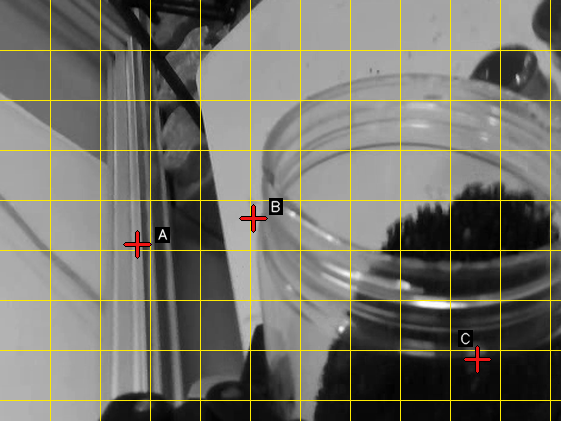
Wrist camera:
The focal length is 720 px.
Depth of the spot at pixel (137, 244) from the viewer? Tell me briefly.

About 0.796 m.

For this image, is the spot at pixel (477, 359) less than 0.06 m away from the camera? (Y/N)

N

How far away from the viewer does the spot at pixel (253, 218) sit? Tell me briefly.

The spot at pixel (253, 218) sits about 0.659 m away.

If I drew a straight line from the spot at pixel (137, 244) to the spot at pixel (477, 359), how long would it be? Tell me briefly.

Straight line: 0.695 m.

